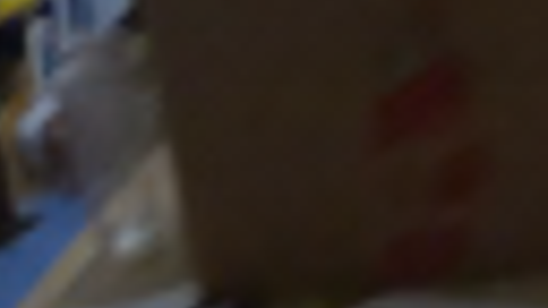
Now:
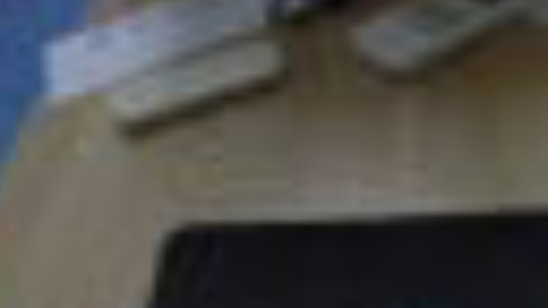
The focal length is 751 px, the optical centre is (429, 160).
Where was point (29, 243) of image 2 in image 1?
out of view
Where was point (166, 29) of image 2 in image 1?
out of view
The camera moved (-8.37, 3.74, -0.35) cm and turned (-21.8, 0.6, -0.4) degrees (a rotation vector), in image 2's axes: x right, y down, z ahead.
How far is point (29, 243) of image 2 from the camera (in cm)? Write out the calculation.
Match in image 1: out of view, so can't triangulate
Depth ≈ 39.5 cm
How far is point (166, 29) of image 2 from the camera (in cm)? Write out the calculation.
Match in image 1: out of view, so can't triangulate
Depth ≈ 55.4 cm
